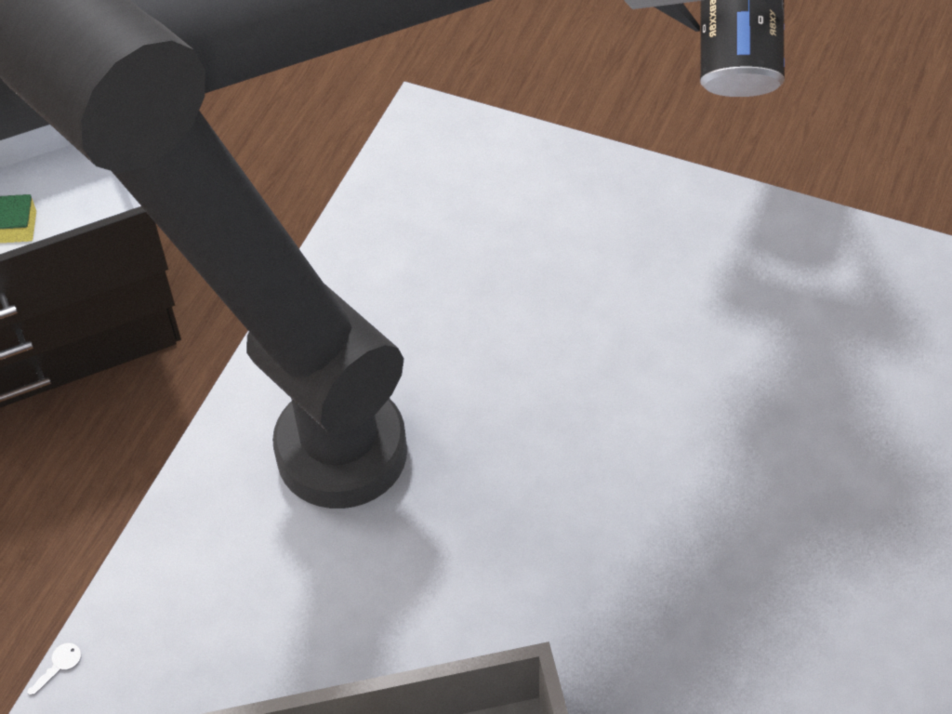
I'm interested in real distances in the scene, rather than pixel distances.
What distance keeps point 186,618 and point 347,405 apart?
0.227 m

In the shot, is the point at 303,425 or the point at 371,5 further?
the point at 303,425

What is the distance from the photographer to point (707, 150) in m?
2.852

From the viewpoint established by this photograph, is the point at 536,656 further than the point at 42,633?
No

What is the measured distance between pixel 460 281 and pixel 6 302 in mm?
783

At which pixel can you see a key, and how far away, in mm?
(59, 663), 1350 mm

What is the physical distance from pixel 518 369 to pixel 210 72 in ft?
1.894

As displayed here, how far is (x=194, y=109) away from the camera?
39.01 inches

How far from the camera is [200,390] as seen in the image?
259.0cm

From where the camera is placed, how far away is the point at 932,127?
9.402ft

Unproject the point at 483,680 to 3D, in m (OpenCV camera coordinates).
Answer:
(0.006, 0.244, 1.274)

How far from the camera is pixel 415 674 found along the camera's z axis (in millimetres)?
1256

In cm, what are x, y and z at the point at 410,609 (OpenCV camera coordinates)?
(-5.3, 20.6, 137.3)

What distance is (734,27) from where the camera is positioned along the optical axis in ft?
4.835

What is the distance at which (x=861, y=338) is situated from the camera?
1.520 meters

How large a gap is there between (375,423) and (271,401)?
0.130m

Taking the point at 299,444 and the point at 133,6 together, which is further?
the point at 299,444

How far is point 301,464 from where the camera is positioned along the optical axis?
4.651 feet
